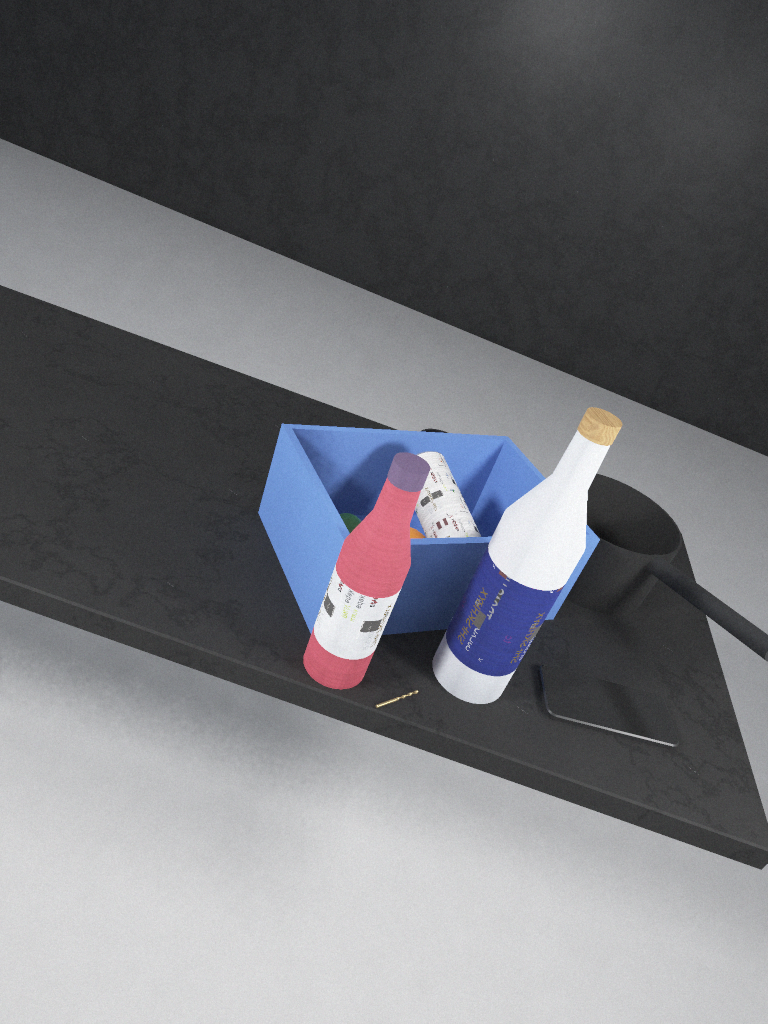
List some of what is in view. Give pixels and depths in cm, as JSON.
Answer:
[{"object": "bottle", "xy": [366, 580], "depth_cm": 62.4}]

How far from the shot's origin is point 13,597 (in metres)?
0.692

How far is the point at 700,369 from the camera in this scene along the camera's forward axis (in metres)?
3.782

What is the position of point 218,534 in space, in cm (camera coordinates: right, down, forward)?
(-17.8, 2.4, 82.1)

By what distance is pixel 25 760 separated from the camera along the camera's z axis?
1396 millimetres

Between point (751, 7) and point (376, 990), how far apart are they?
3660 mm

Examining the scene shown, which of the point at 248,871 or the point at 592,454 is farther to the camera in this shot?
the point at 248,871

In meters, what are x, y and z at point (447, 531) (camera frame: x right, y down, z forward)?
(0.065, 0.020, 0.783)

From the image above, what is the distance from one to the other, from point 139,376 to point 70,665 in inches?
32.05

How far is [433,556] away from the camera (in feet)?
2.381

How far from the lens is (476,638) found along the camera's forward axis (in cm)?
69.6

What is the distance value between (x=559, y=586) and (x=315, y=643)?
8.70 inches

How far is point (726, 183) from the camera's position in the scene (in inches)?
133.01

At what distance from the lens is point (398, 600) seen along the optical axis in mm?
747

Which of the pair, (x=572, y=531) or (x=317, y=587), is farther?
(x=317, y=587)

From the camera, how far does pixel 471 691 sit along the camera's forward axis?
0.726m

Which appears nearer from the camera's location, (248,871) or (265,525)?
(265,525)

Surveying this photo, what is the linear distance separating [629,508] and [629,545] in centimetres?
5.0
